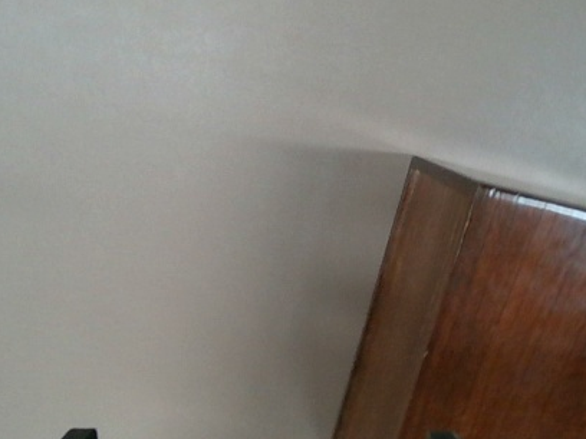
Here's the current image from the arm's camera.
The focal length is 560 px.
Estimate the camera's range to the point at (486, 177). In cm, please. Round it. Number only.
55
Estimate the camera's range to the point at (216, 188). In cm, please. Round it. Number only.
56
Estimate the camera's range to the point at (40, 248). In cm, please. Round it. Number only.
57
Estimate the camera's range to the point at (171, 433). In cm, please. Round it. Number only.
61
